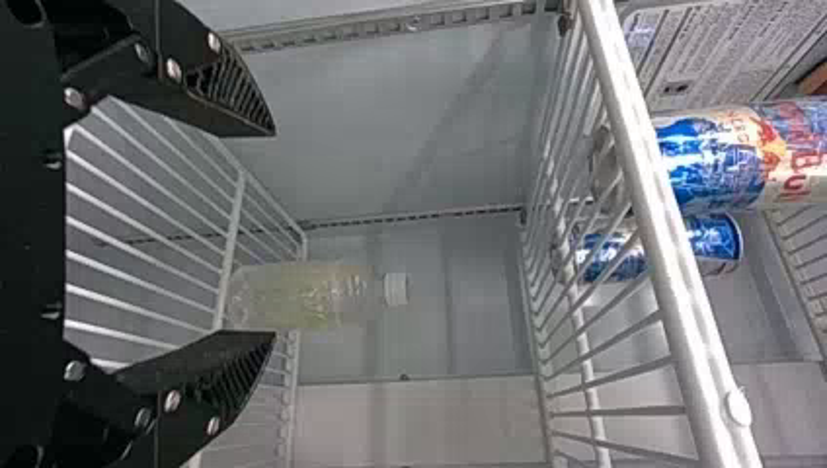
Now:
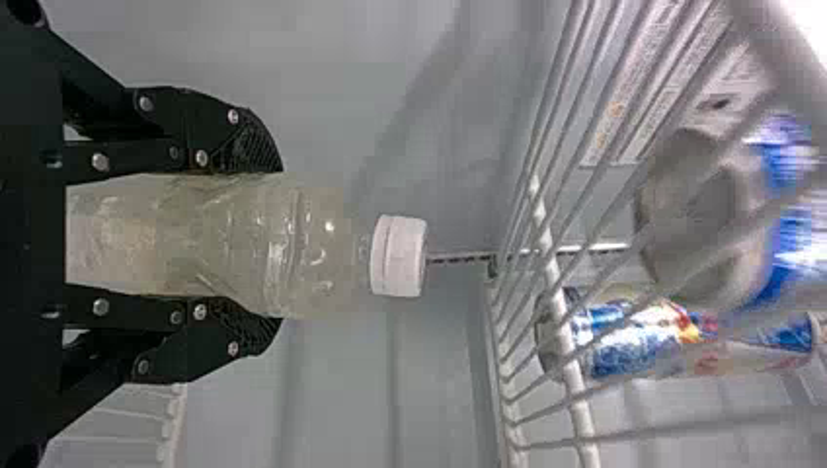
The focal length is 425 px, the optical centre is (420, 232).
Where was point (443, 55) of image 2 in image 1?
[481, 71]
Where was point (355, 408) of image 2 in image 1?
[421, 323]
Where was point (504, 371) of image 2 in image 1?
[532, 292]
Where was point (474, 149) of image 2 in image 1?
[505, 128]
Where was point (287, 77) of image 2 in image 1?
[381, 90]
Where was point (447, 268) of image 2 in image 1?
[489, 217]
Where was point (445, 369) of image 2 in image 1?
[488, 294]
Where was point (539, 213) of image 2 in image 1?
[551, 176]
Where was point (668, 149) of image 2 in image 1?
[598, 135]
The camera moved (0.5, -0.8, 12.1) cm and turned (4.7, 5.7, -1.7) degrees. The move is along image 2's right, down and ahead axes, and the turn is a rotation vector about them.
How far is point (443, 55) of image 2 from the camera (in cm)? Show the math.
Same point in image 1: (481, 71)
Lens distortion: small
With the camera's turn undone = (481, 71) rotated by (-4.7, -5.7, 1.7) degrees = (441, 112)
Shift in y = 112 − 55 = 57 px
Pixels from centre = 112 − 232 = -120 px
Depth = (focal length × move down − pixels from centre × move ahead) ÷ shift = (425 × (-0.8) − (-120) × 12.1) ÷ 57 = (-340 − (-1452)) ÷ 57 = 1112 ÷ 57 = 19.5 cm
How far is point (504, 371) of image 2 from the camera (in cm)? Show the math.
Same point in image 1: (532, 292)
Lens distortion: small
With the camera's turn undone = (532, 292) rotated by (-4.7, -5.7, 1.7) degrees = (487, 329)
Shift in y = 329 − 371 = -42 px
Pixels from centre = 329 − 232 = 97 px
Depth = (focal length × move down − pixels from centre × move ahead) ÷ shift = (425 × (-0.8) − 97 × 12.1) ÷ (-42) = (-340 − 1173.7) ÷ (-42) = -1513.7 ÷ (-42) = 36.0 cm
